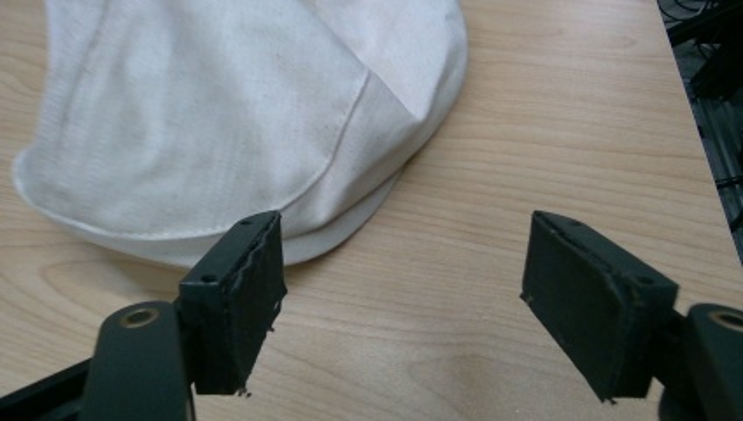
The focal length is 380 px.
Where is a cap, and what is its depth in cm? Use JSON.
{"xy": [237, 113], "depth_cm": 13.3}
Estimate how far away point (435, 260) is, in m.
0.153
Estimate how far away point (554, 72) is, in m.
0.220
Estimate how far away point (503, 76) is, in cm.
21.8
